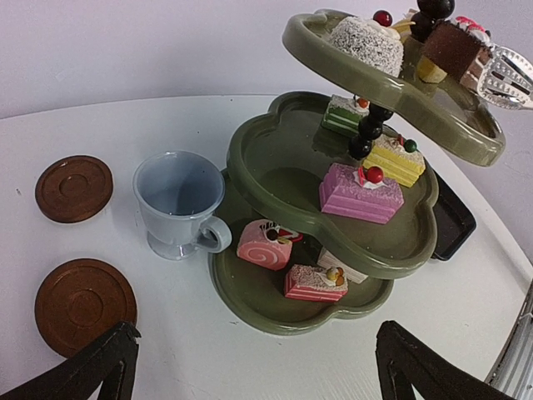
Operator: If you pan a magnifier downward starting at the photo's top edge, which of the pale blue cup or the green cake at (343, 116) does it pass over first?
[A] the green cake [B] the pale blue cup
Robot: [A]
Operator: Suppose a toss meant for the green cake at (343, 116) hit the pale blue cup instead. Did it go wide to the right or left of the target, as seen by the camera?
[A] right [B] left
Robot: [B]
Operator: In a horizontally flipped copy of this image, which side of the green cake at (343, 116) would the pale blue cup be on, right or left?
[A] right [B] left
Robot: [A]
